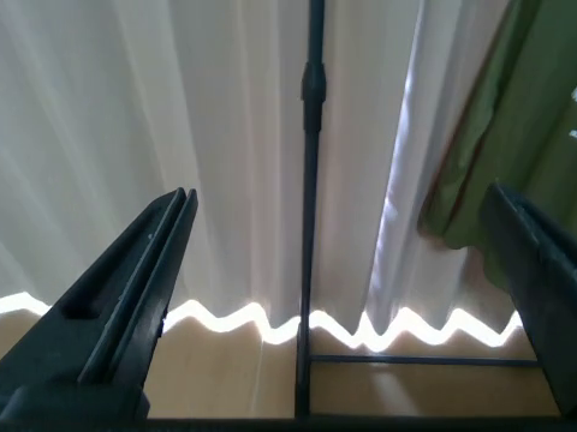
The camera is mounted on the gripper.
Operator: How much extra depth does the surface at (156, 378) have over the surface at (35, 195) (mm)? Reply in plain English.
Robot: The surface at (156, 378) is 166 mm farther back.
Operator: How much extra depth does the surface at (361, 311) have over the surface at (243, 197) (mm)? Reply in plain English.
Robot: The surface at (361, 311) is 199 mm farther back.
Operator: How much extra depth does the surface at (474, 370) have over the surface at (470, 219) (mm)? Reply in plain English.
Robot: The surface at (474, 370) is 292 mm farther back.
